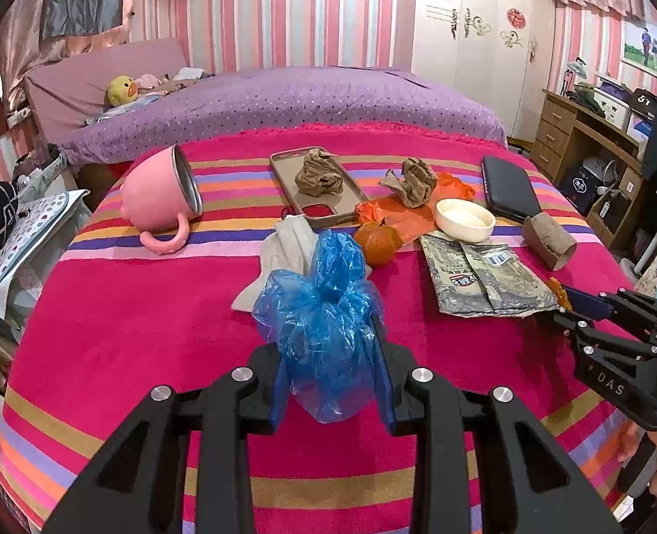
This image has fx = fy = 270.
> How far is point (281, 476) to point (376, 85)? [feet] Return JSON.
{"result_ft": 4}
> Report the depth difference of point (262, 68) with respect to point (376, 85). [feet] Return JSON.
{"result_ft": 4}
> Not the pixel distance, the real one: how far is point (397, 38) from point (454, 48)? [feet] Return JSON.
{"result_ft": 2}
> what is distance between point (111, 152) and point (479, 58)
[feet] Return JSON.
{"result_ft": 9}
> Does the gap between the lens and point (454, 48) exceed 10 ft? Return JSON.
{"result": false}
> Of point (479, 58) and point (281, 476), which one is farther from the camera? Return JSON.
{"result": "point (479, 58)"}
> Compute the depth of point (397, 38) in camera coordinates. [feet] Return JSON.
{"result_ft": 6}
